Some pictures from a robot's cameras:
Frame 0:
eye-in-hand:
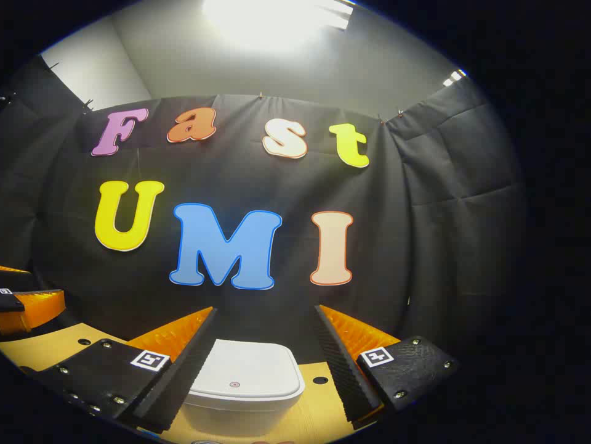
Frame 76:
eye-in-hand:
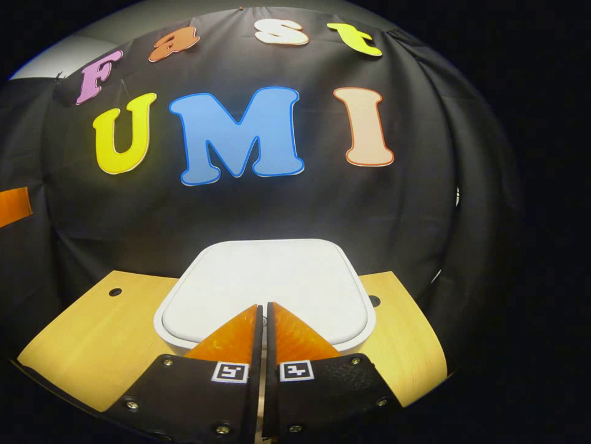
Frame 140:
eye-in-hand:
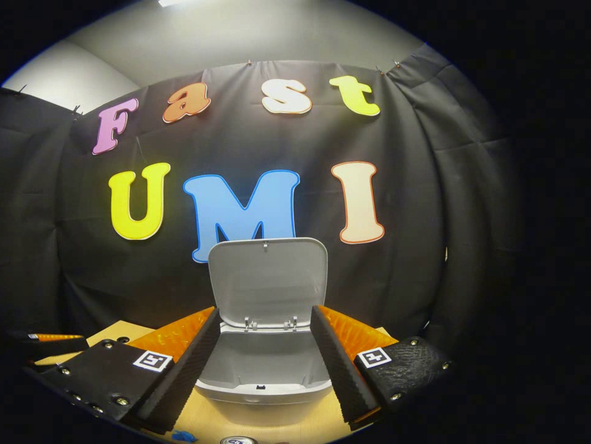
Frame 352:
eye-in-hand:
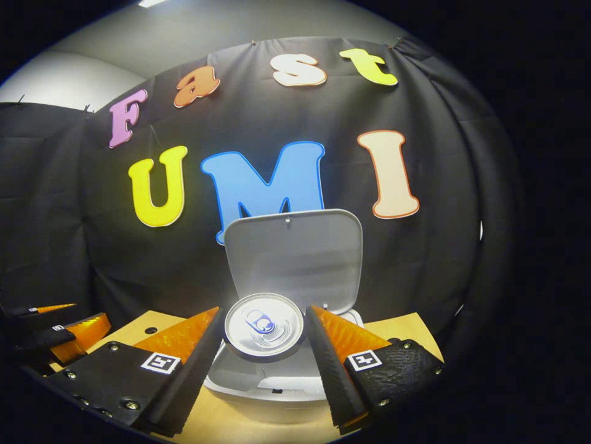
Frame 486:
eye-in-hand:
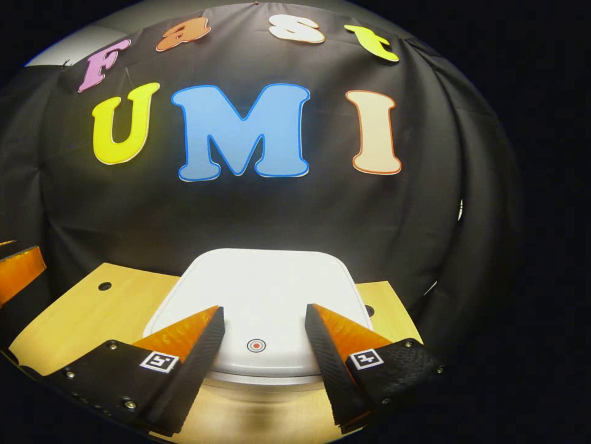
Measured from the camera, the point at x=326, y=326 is 0.119 m away.
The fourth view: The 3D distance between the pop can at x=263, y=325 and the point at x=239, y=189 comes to 0.444 m.
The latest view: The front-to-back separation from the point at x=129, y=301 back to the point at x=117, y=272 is 0.090 m.
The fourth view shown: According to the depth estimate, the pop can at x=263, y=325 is 0.116 m from the camera.
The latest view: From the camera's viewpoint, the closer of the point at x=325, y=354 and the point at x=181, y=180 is the point at x=325, y=354.
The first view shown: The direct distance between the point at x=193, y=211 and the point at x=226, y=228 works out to 0.124 m.
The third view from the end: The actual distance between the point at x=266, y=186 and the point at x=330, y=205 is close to 0.193 m.
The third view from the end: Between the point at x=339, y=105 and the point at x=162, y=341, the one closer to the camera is the point at x=162, y=341.
